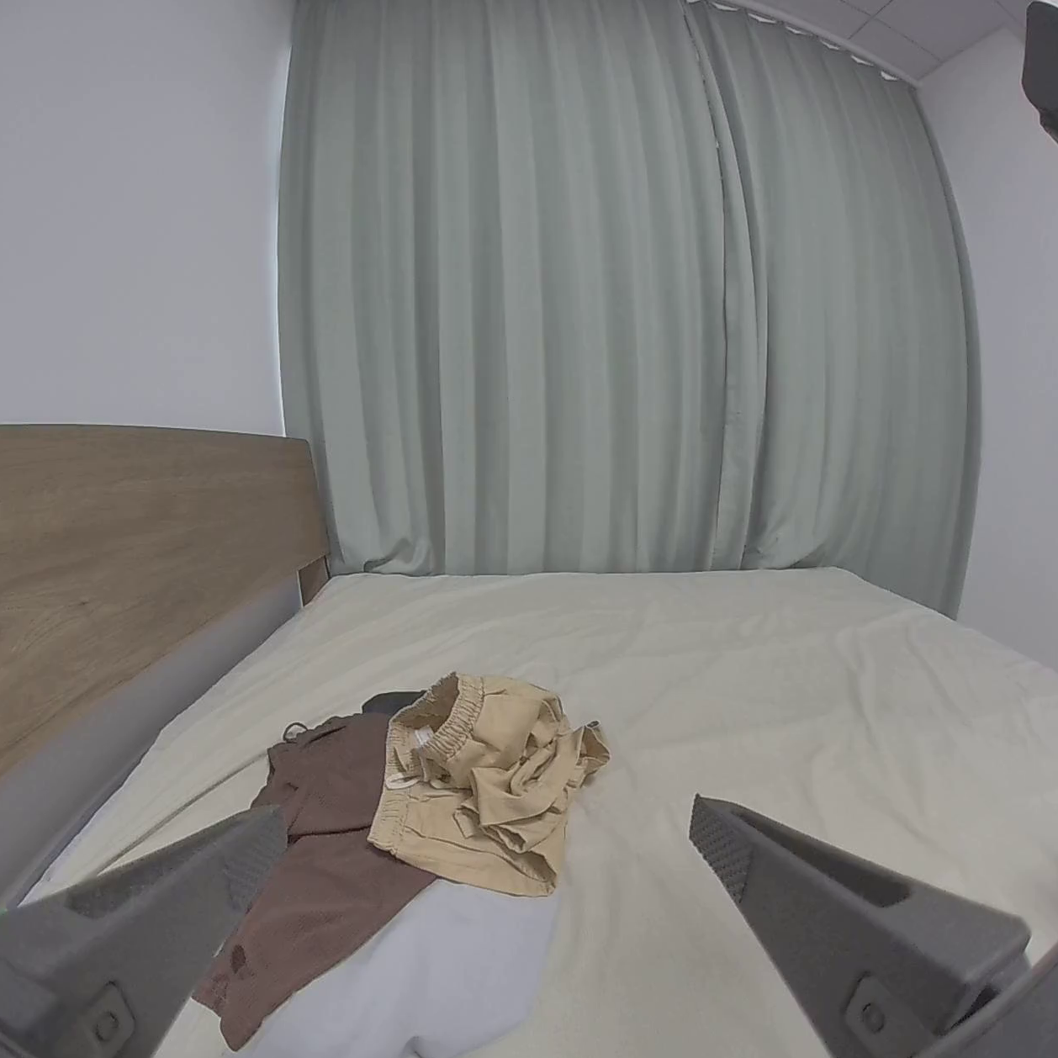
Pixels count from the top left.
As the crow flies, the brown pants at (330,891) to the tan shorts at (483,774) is 17.5 cm.
